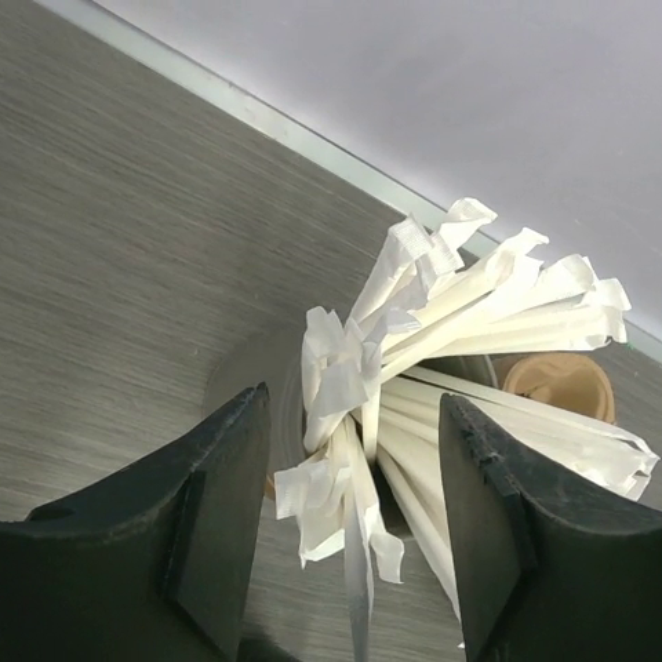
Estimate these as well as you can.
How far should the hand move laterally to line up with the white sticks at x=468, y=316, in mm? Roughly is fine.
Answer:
42 right
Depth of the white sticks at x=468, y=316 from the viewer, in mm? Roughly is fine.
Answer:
222
